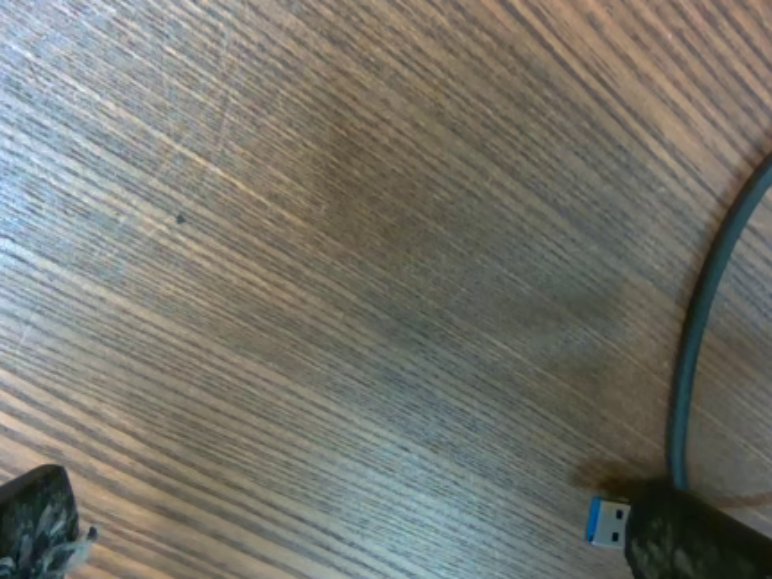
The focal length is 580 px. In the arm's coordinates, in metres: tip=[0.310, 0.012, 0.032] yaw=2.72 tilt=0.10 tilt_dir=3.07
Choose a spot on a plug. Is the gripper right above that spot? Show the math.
Plug: pixel (606, 511)
Spot straight below the gripper: (337, 361)
Gap right in the image ≈ 0.076 m
Gap up in the image ≈ -0.052 m
Image right, in the arm's axes = (cos(yaw), sin(yaw)) = (cos(2.72), sin(2.72)) = (-0.912, 0.409)
Image up, in the arm's axes = (-sin(yaw), cos(yaw)) = (-0.409, -0.912)
Move = gap right × image right + gap up × image up = 0.076 × (-0.912, 0.409) + (-0.052) × (-0.409, -0.912) = (-0.048, 0.079) m
Target = tip + move = (0.310, 0.012) + (-0.048, 0.079) = (0.262, 0.091) m
Distance to move = √((-0.048)² + 0.079²) = 0.092 m
Lined up (within 0.02 m)? 0.092 ≥ 0.02, so no
